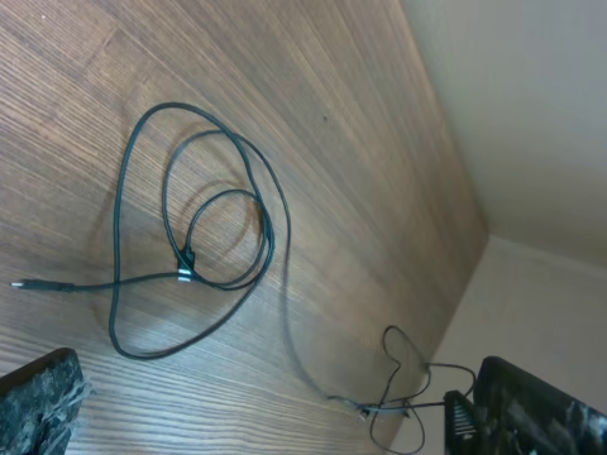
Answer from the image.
[INFO] sensor-to-spot at pixel (371,331) distance: 70.4 centimetres
[INFO] distance from camera to the spot at pixel (292,370): 56.3 centimetres
[INFO] the spot at pixel (119,143) observed depth: 30.6 centimetres
[INFO] which nearer the spot at pixel (235,190) vs the spot at pixel (1,266): The spot at pixel (1,266)
